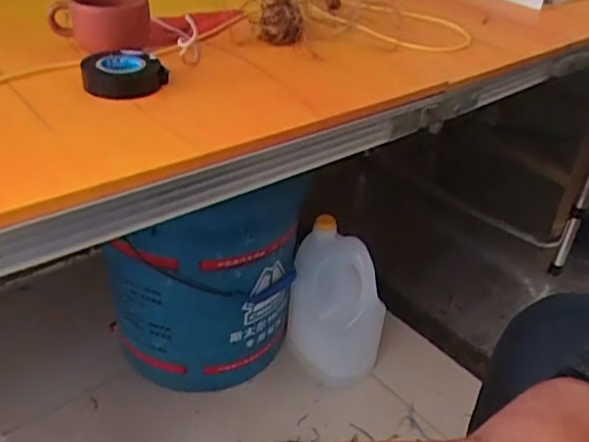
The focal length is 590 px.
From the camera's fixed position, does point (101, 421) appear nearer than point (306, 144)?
No

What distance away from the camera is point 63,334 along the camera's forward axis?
0.85 m

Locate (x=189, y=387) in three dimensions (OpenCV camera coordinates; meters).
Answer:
(-0.151, 0.241, 0.860)

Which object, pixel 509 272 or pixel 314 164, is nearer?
pixel 314 164

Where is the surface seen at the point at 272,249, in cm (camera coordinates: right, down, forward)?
(-2.8, 3.7, 75.3)

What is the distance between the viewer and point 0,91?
44.2cm

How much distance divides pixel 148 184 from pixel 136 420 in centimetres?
57.7

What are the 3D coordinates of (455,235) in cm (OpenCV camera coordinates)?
(29.3, 2.6, 108.2)

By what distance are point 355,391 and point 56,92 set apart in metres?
0.62

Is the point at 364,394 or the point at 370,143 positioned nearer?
the point at 370,143

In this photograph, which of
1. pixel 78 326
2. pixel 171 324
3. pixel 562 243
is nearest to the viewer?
pixel 171 324

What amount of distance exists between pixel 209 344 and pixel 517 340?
0.51 metres

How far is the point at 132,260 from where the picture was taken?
72.0cm

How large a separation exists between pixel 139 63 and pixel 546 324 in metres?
0.34

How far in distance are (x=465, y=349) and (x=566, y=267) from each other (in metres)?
0.30

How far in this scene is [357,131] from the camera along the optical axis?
462mm

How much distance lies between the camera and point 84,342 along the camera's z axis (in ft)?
2.81

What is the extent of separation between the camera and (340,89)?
0.69m

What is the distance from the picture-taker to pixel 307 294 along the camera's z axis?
0.80m

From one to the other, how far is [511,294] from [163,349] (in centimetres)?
60.3

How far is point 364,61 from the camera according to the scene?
0.57m

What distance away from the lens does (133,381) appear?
2.809 ft

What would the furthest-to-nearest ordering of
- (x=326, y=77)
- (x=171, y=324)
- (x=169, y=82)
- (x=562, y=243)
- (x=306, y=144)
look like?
(x=562, y=243), (x=171, y=324), (x=326, y=77), (x=169, y=82), (x=306, y=144)
